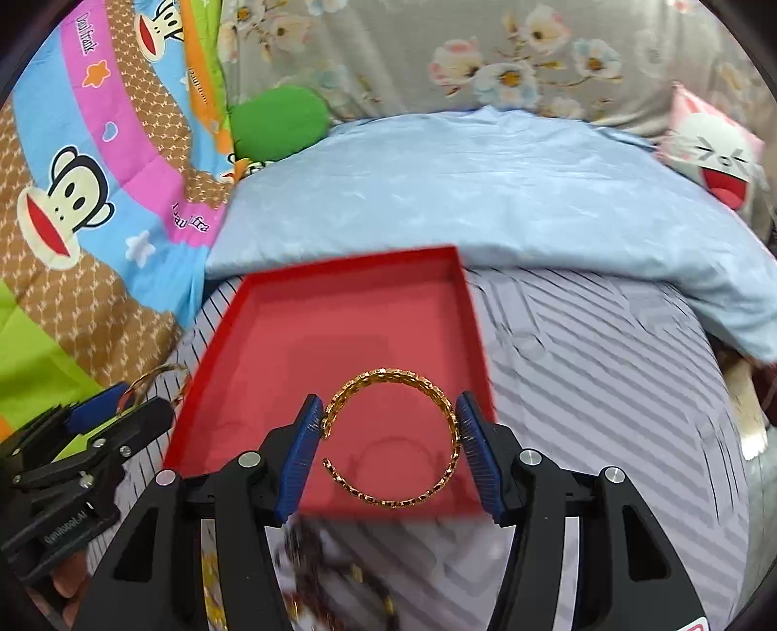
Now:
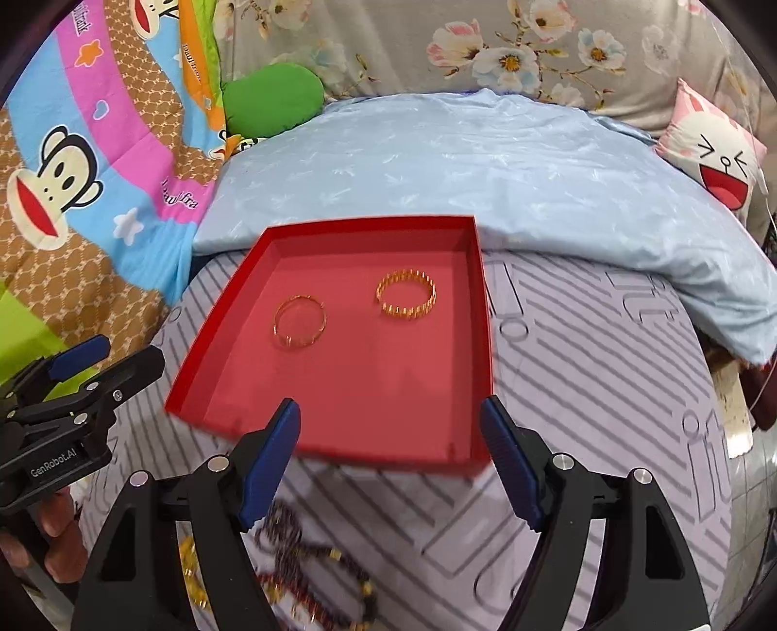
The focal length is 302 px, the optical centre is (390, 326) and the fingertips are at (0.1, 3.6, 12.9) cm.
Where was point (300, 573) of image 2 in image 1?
[321, 592]
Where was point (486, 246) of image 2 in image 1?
[497, 264]
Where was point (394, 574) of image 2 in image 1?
[417, 591]
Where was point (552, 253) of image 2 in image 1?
[561, 267]
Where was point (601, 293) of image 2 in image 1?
[612, 304]
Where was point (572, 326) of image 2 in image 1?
[585, 339]
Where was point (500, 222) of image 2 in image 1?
[510, 239]
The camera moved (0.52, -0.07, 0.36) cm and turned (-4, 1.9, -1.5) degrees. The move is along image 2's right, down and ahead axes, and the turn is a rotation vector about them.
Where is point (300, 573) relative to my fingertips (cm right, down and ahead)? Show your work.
In image 1: (321, 592)
Lens distortion: too large to triangulate
Depth ≈ 14.4 cm
Right of the camera ≈ -6.0 cm
Down from the camera ≈ 16.5 cm
Offset = (right, down, depth) - fingertips = (-6.0, 16.5, 14.4) - (0.1, 3.6, 12.9) = (-6.1, 12.9, 1.5) cm
Would the fingertips close on that exact spot? no
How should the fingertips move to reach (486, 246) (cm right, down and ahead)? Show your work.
In image 1: (497, 264)
Lens distortion: small
Without the rotation = (497, 264) rotated by (4, -1.9, 1.5) degrees = (489, 245)
Disparity in x = 489 - 486 = 3 px, too small to triangulate
Depth ≈ 30.7 cm
Right of the camera ≈ 10.5 cm
Down from the camera ≈ -8.7 cm
Offset = (right, down, depth) - fingertips = (10.5, -8.7, 30.7) - (0.1, 3.6, 12.9) = (10.4, -12.3, 17.8) cm
Would the fingertips close on that exact spot? no
